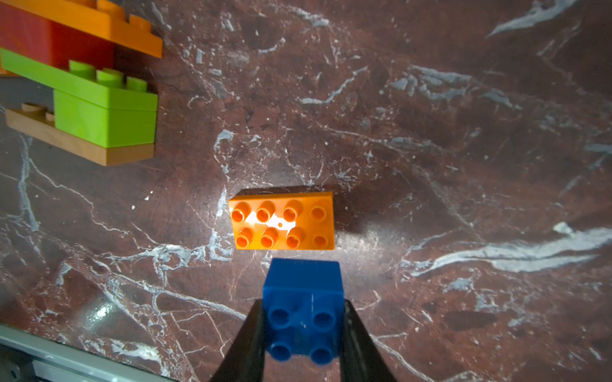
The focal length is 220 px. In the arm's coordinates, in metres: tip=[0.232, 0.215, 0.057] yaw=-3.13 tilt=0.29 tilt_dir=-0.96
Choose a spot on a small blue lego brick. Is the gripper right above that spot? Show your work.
Small blue lego brick: pixel (303, 291)
Spot straight below the gripper: (302, 310)
Offset right in the image: about 0.002 m
Offset up in the image: about 0.016 m
Image right, in the arm's axes = (cos(yaw), sin(yaw)) = (cos(-3.13), sin(-3.13)) = (-1.000, -0.012)
Image up, in the arm's axes = (-sin(yaw), cos(yaw)) = (0.012, -1.000)
Move = offset right * image right + offset up * image up = 0.002 * (-1.000, -0.012) + 0.016 * (0.012, -1.000) = (-0.002, -0.016) m
Goal = tip + move = (0.232, 0.215) + (-0.002, -0.016) = (0.230, 0.199) m
Length of the move = sqrt((-0.002)^2 + (-0.016)^2) = 0.016 m
Lined up (within 0.02 m)? 0.016 < 0.02, so yes
